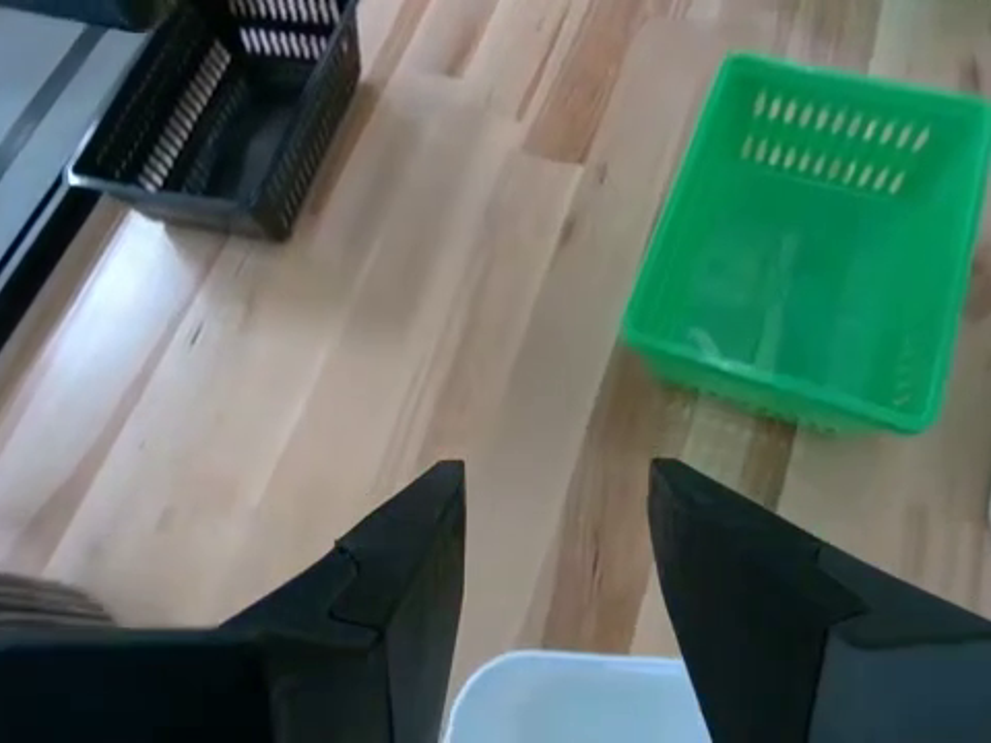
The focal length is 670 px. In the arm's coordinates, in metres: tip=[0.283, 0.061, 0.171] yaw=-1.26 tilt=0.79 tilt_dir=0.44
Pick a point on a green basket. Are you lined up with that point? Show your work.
Green basket: pixel (795, 306)
Where the gripper would land if it went straight down: (589, 608)
Gap right in the image ≈ 0.104 m
Gap up in the image ≈ 0.134 m
Image right, in the arm's axes = (cos(yaw), sin(yaw)) = (cos(-1.26), sin(-1.26)) = (0.306, -0.952)
Image up, in the arm's axes = (-sin(yaw), cos(yaw)) = (0.952, 0.306)
Move = gap right * image right + gap up * image up = 0.104 * (0.306, -0.952) + 0.134 * (0.952, 0.306) = (0.159, -0.058) m
Target = tip + move = (0.283, 0.061) + (0.159, -0.058) = (0.442, 0.003) m
Distance to move = sqrt(0.159^2 + (-0.058)^2) = 0.169 m
Lined up (within 0.02 m)? 0.169 >= 0.02, so no
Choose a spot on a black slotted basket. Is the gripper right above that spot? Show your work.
Black slotted basket: pixel (203, 147)
Where the gripper would land if it went straight down: (589, 608)
Gap right in the image ≈ -0.217 m
Gap up in the image ≈ 0.266 m
Image right, in the arm's axes = (cos(yaw), sin(yaw)) = (cos(-1.26), sin(-1.26)) = (0.306, -0.952)
Image up, in the arm's axes = (-sin(yaw), cos(yaw)) = (0.952, 0.306)
Move = gap right * image right + gap up * image up = -0.217 * (0.306, -0.952) + 0.266 * (0.952, 0.306) = (0.187, 0.288) m
Target = tip + move = (0.283, 0.061) + (0.187, 0.288) = (0.470, 0.349) m
Distance to move = sqrt(0.187^2 + 0.288^2) = 0.343 m
Lined up (within 0.02 m)? 0.343 >= 0.02, so no
